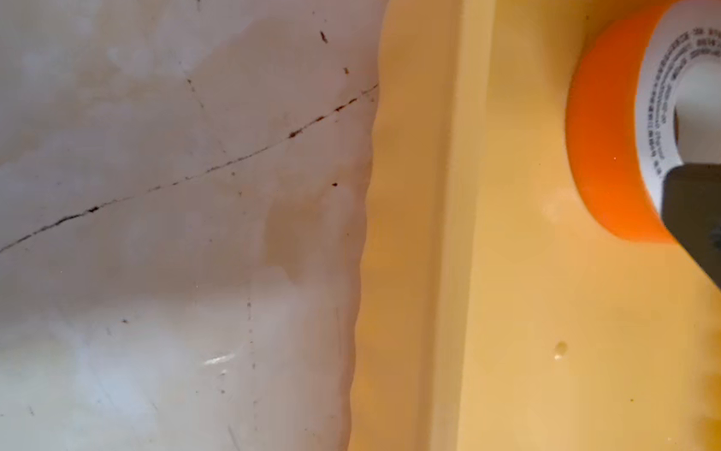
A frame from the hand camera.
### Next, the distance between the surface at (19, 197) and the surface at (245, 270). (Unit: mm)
48 mm.

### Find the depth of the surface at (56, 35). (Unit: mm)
127 mm.

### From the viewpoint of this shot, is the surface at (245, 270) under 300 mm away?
Yes.

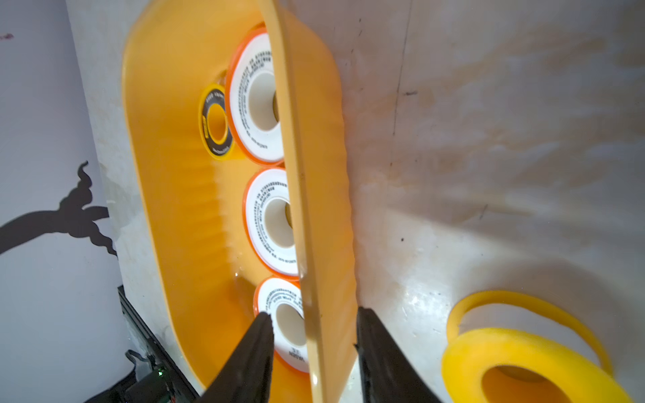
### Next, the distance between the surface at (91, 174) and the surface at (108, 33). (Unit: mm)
355 mm.

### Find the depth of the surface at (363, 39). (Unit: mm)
122 mm.

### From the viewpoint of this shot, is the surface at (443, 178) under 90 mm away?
No.

